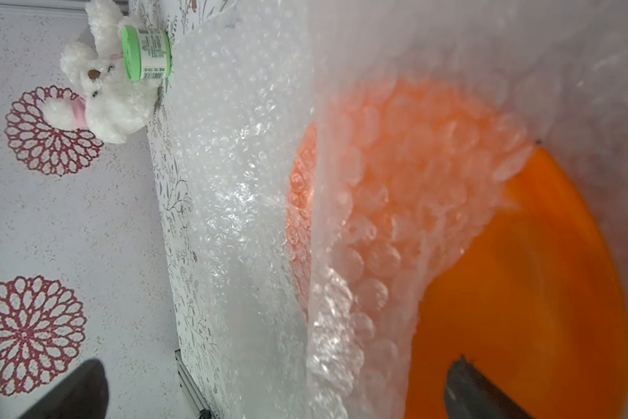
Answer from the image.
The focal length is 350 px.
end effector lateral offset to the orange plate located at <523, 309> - 8 centimetres to the right.
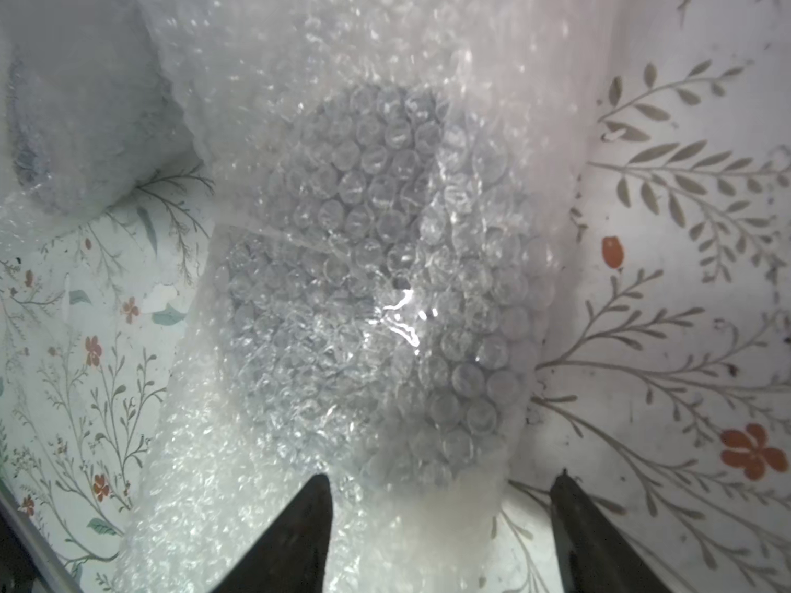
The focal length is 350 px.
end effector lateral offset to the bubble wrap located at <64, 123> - 16 centimetres to the left.
